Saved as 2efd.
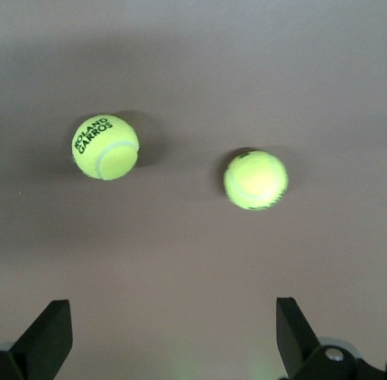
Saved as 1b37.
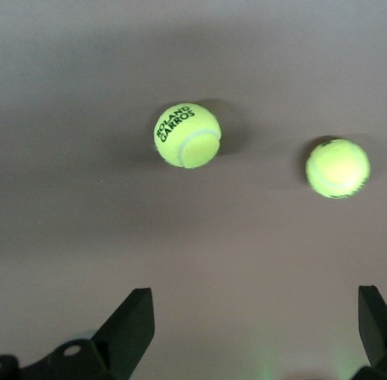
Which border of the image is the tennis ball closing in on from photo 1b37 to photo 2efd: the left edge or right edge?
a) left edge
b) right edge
a)
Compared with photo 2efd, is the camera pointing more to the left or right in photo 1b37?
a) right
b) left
b)
